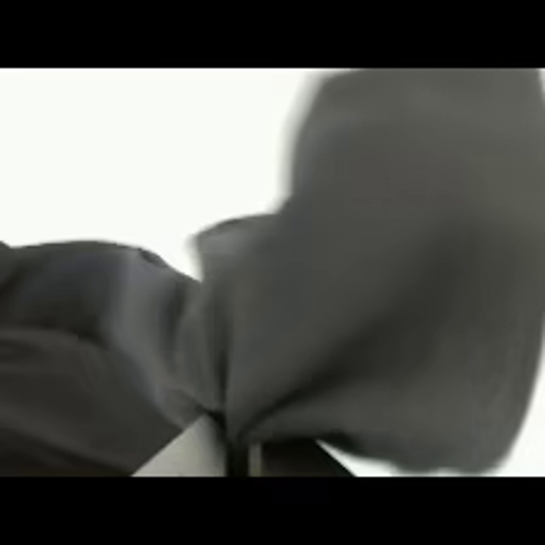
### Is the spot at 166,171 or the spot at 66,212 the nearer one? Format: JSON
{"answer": "spot at 166,171"}

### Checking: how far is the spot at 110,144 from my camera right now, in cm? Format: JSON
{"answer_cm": 39.2}

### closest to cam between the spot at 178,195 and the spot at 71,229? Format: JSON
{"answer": "spot at 178,195"}

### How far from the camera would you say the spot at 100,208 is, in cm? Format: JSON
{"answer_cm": 41.6}

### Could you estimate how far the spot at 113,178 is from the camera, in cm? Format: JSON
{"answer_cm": 39.9}

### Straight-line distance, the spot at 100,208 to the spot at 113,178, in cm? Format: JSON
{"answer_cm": 2.7}

